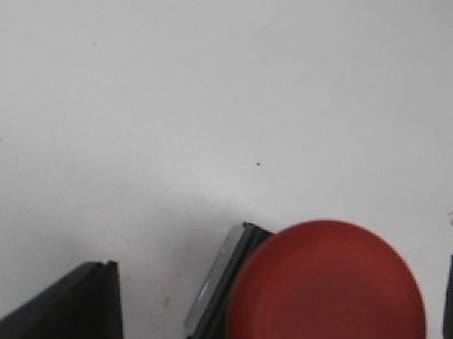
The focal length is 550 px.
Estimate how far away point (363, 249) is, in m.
0.107
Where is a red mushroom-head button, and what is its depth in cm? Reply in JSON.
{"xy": [323, 325], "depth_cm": 10.1}
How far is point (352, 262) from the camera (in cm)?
10.6
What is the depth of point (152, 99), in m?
0.177
